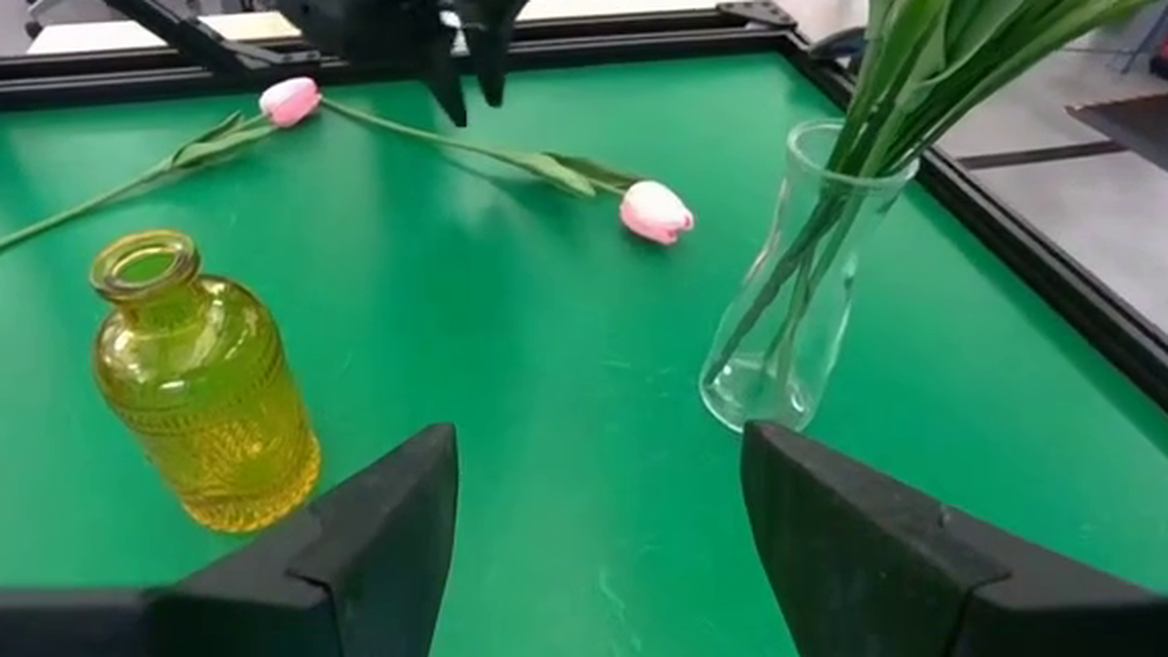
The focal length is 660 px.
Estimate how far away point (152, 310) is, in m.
0.217
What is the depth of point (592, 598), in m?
0.270
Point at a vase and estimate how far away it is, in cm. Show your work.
Location: (780, 336)
Edges: (754, 262), (852, 302)
Size in pixels = √((852 - 754)² + (302 - 262)²) = 106 px
Actual size ≈ 4.3 cm
Distance from the camera = focal length · actual size / size in pixels = 660 · 4.3 / 106 = 26.8 cm
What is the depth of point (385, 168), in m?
0.495
